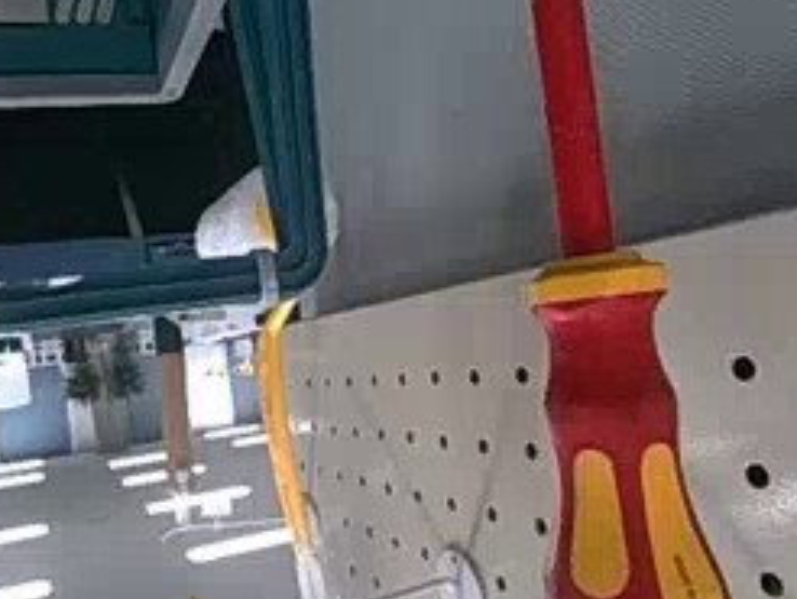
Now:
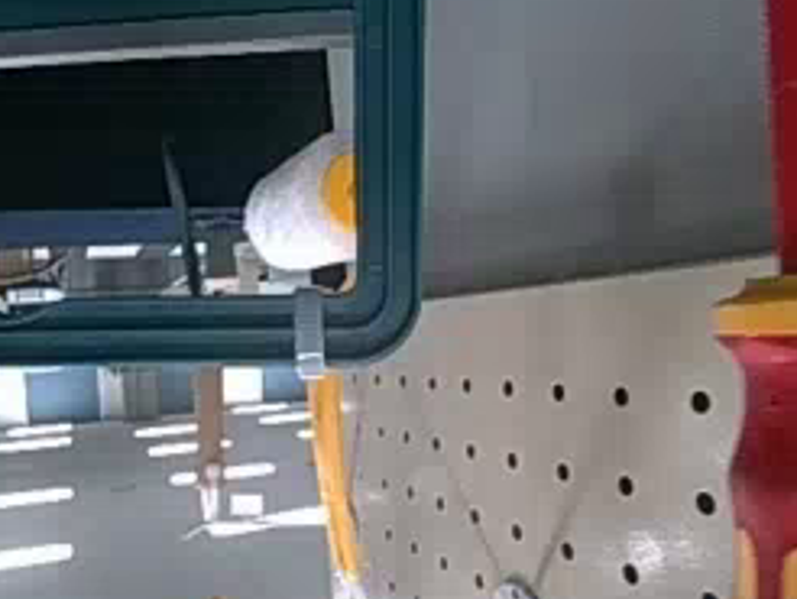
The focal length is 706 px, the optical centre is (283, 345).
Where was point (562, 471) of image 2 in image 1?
[482, 445]
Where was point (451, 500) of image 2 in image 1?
[397, 484]
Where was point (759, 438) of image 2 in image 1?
[554, 377]
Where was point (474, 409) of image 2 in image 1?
[409, 399]
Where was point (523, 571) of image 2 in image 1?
[459, 538]
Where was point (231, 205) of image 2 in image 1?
[183, 231]
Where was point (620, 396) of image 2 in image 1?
[521, 375]
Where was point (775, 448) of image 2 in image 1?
[565, 384]
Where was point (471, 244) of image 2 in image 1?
[401, 254]
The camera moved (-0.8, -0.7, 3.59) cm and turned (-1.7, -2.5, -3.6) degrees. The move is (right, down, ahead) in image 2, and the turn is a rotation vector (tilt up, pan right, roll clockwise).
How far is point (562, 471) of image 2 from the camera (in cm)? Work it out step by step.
Same point in image 1: (482, 445)
Lens distortion: small
Without the rotation = (482, 445) rotated by (1.7, 2.5, 3.6) degrees = (509, 438)
Parallax in x = 509 - 562 = -53 px
Pixels from centre = 509 - 283 = 226 px
Depth = (focal length · move right - pixels from centre · move ahead) / parallax = (706 · (-0.8) - 226 · 3.59) / (-53) = (-564.8 - 811.34) / (-53) = -1376.14 / (-53) = 26.0 cm
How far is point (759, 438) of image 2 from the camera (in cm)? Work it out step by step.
Same point in image 1: (554, 377)
Lens distortion: small
Without the rotation = (554, 377) rotated by (1.7, 2.5, 3.6) degrees = (588, 375)
Parallax in x = 588 - 759 = -171 px
Pixels from centre = 588 - 283 = 305 px
Depth = (focal length · move right - pixels from centre · move ahead) / parallax = (706 · (-0.8) - 305 · 3.59) / (-171) = (-564.8 - 1094.95) / (-171) = -1659.75 / (-171) = 9.7 cm
